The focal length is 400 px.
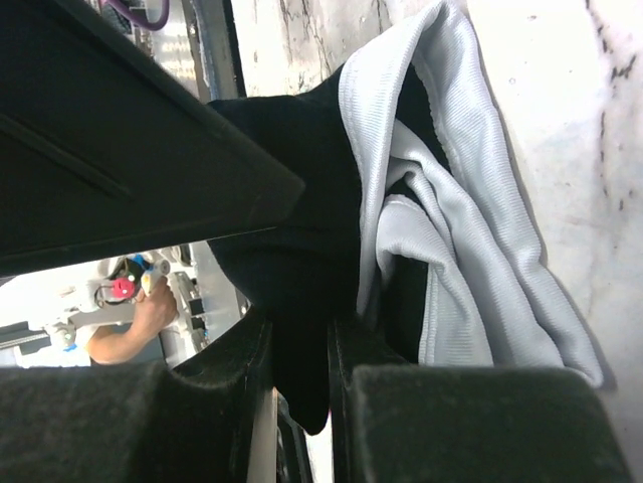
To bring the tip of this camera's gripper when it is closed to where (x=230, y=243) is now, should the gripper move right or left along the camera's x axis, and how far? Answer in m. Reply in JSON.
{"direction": "left", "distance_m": 0.022}

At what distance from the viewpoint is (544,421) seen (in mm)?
31

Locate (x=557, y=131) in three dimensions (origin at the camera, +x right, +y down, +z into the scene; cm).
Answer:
(4.1, -2.0, 7.0)

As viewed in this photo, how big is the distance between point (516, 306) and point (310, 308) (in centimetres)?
5.3

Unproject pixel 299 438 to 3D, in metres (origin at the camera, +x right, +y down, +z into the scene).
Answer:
(-0.017, 0.137, 0.277)

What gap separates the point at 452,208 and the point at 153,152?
2.57 inches

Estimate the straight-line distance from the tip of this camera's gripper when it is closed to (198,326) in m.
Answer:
0.76

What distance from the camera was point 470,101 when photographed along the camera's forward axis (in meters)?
0.08

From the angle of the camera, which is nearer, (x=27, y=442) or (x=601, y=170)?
(x=27, y=442)

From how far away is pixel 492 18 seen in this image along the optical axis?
0.08 metres

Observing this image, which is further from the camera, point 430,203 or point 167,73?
point 430,203

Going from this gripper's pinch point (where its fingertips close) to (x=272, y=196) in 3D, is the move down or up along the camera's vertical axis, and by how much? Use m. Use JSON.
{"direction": "up", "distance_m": 0.030}

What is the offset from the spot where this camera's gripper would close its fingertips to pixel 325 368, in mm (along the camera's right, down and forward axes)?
(6, 17, -34)

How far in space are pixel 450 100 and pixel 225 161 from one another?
0.168 ft

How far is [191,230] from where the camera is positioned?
8.1 centimetres

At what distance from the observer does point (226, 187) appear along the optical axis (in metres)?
0.08

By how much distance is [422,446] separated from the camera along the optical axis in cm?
3.0

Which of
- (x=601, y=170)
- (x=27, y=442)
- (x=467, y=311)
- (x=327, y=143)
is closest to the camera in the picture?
(x=27, y=442)

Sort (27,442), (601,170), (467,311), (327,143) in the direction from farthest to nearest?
(327,143) > (467,311) > (601,170) > (27,442)

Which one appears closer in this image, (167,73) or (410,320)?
(167,73)

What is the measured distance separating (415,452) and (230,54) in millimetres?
284

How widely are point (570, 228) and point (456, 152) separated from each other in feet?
0.10

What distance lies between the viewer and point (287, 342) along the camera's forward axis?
110 mm

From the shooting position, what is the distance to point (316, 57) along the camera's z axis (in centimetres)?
14.7

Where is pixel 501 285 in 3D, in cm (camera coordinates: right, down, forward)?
(3.8, 0.9, 8.4)

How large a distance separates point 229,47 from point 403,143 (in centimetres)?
21.6

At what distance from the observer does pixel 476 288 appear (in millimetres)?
90
